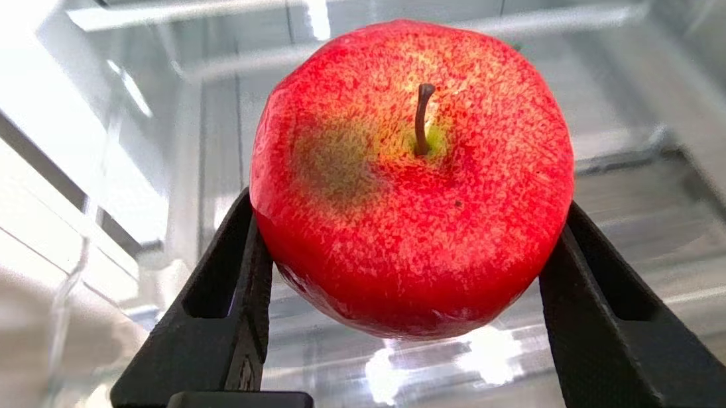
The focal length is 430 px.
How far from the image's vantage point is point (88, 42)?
0.264 m

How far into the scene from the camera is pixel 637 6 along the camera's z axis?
371 mm

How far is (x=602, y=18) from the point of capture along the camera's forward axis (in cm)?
38.7

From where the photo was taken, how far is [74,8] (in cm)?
24.8

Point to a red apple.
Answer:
[413, 175]
